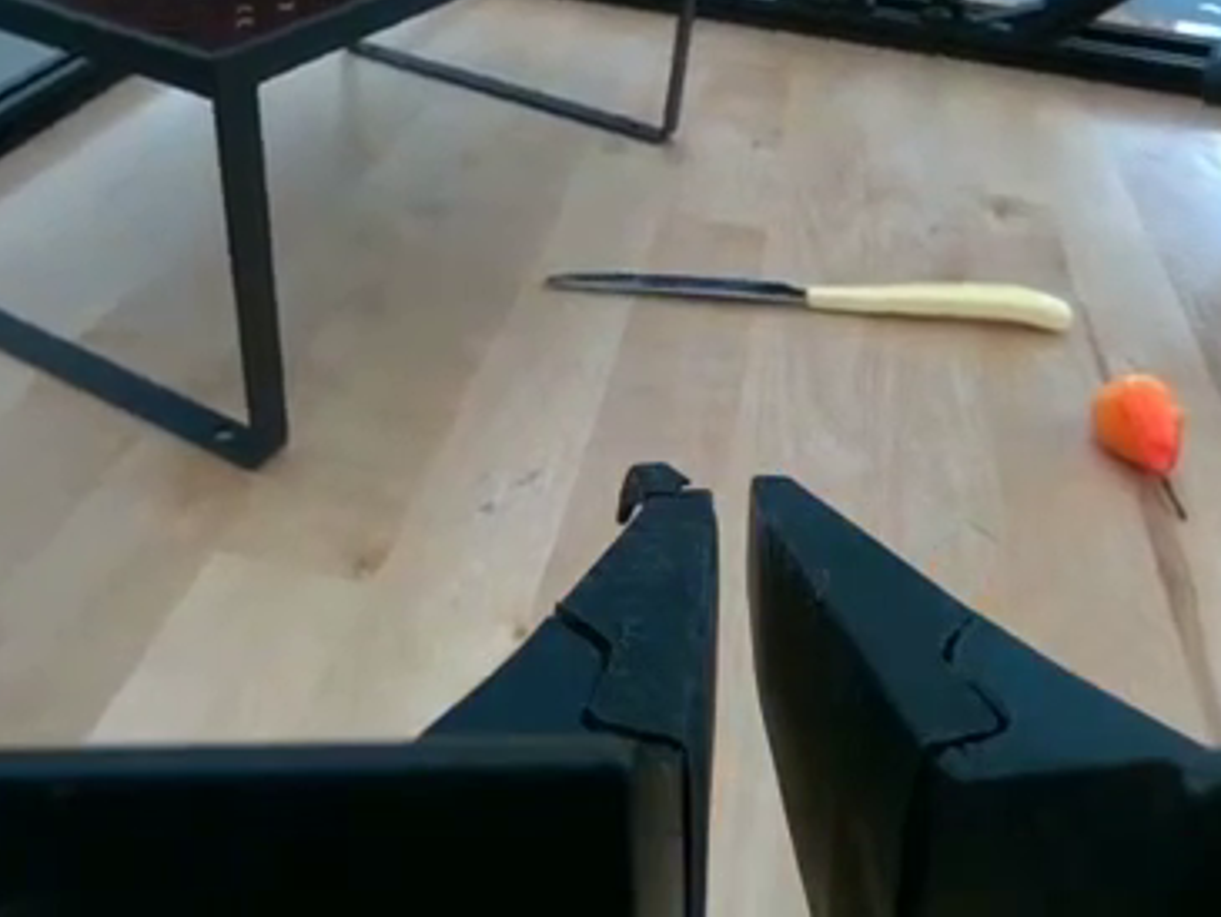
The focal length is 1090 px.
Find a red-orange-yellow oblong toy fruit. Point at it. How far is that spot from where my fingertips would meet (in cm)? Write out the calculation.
Where the fingertips would meet: pixel (724, 515), depth ≈ 11.0 cm
Red-orange-yellow oblong toy fruit: pixel (1139, 416), depth ≈ 37.8 cm
Forward = object depth - fingertip depth = 37.8 - 11.0 = 26.8 cm
Right of the fingertips ≈ 17.0 cm
Down from the fingertips ≈ 1.3 cm
Straight-line distance = √(forward² + right² + down²) = √(26.8² + 17.0² + 1.3²) = 31.8 cm
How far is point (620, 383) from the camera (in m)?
0.398
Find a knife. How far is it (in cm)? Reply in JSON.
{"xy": [938, 299], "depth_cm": 45.1}
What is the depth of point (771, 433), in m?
0.382
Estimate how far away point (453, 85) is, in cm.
60.9
